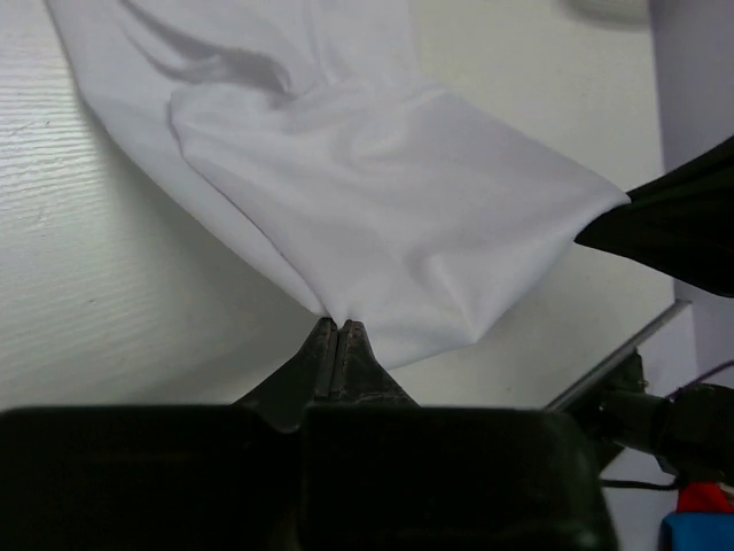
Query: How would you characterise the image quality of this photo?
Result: Rather dim and slightly soft.
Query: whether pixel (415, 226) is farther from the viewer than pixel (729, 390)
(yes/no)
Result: No
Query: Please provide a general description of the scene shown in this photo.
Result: A piece of pale fabric lies over a light-coloured surface, with part of it lifted and folded. The dark jaws of a gripper meet the fabric at the lower edge, and another dark, pointed tool meets a corner of it at the right. Dark equipment and small patches of red and blue are visible in the lower right corner.
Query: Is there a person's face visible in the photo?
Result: No, no face is visible.
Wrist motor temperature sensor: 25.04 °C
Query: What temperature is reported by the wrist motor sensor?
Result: The wrist motor sensor reports a temperature of 25.04 °C.
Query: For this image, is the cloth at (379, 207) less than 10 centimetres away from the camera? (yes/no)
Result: No
